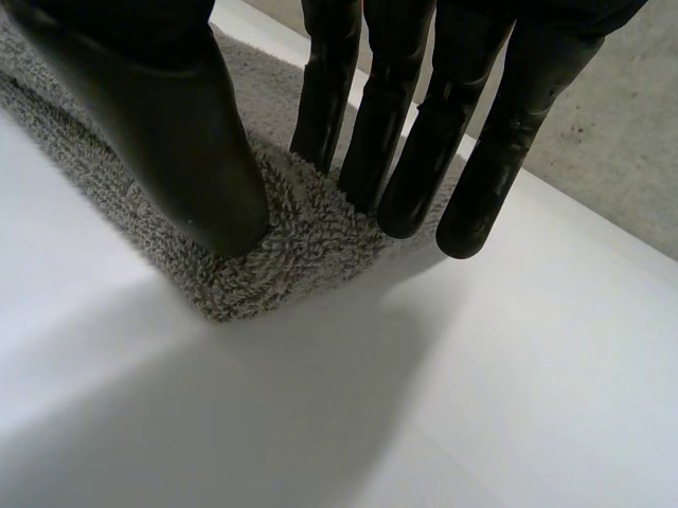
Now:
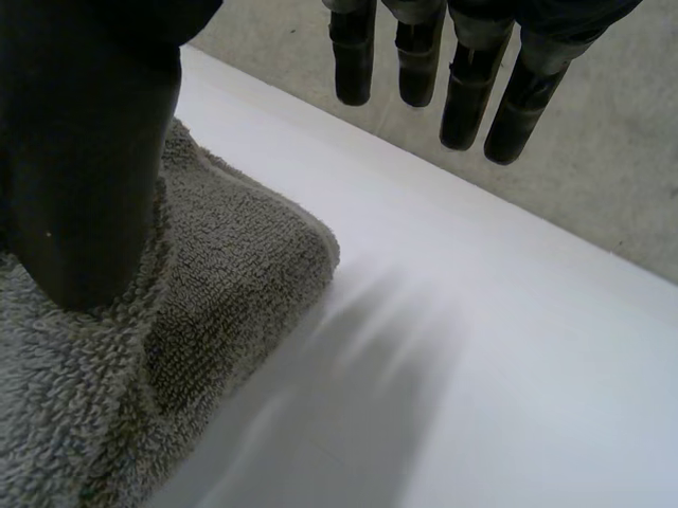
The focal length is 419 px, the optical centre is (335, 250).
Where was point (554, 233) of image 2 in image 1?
[611, 229]
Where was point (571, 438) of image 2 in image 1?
out of view
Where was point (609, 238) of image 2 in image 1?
[671, 242]
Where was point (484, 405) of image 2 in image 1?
[579, 390]
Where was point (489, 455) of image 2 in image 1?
[596, 451]
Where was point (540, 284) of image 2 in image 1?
[609, 273]
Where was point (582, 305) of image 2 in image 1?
[655, 302]
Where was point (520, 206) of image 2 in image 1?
[573, 198]
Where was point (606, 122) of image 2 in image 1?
out of view
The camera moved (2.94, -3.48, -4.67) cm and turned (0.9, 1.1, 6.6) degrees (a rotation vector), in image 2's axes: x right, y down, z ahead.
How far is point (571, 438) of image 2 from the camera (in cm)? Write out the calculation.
In image 1: out of view, so can't triangulate
Depth by eye ≈ 23.7 cm
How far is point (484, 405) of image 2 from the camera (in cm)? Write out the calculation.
In image 1: (579, 390)
Lens distortion: small
Without the rotation = (579, 390) rotated by (-0.9, -1.1, -6.6) degrees = (584, 367)
Disparity in x = 584 − 484 = 100 px
Pixels from centre = 584 − 335 = 249 px
Depth = (focal length × move right − pixels from centre × move ahead) / disparity = (419 × 2.94 − 249 × (-4.67)) / 100 = (1231.86 − (-1162.83)) / 100 = 2394.69 / 100 = 23.9 cm
